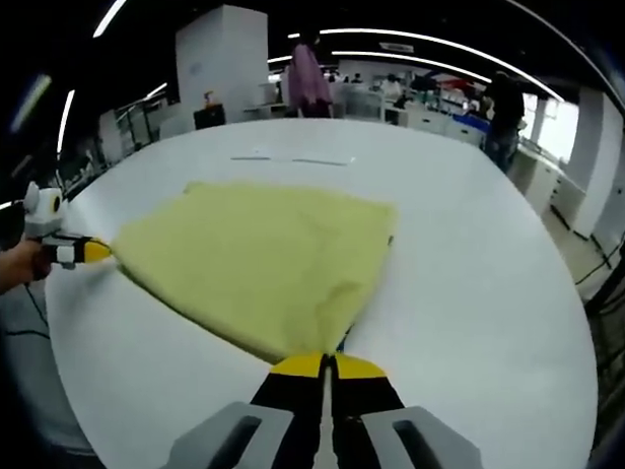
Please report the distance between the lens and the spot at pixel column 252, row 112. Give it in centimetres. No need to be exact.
245cm
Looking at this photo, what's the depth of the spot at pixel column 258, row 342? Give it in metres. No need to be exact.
0.13m
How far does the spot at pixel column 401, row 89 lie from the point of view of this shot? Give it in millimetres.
4057mm
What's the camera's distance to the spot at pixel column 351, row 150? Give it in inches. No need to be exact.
18in
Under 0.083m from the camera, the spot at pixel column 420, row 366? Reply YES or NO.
NO
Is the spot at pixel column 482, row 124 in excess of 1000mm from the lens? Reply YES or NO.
YES
